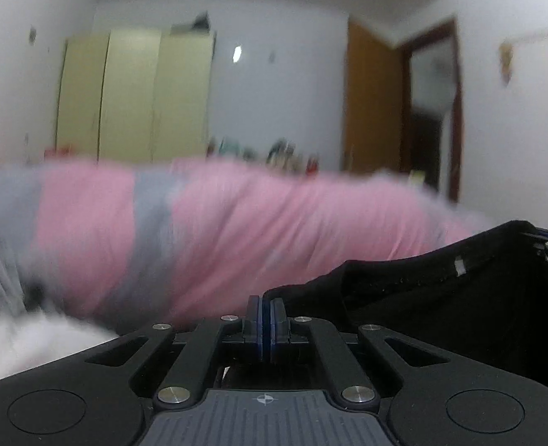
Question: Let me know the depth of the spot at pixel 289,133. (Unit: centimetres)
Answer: I'd say 238.5 centimetres.

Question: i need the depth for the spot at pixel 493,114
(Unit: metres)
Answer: That's 1.462 metres.

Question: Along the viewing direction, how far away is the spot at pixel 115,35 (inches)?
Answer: It's about 62.1 inches away.

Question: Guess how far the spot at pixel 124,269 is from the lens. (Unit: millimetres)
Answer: 414 millimetres.

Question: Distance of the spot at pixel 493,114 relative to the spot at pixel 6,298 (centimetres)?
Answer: Around 217.1 centimetres.

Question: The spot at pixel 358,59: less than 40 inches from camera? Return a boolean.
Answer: False

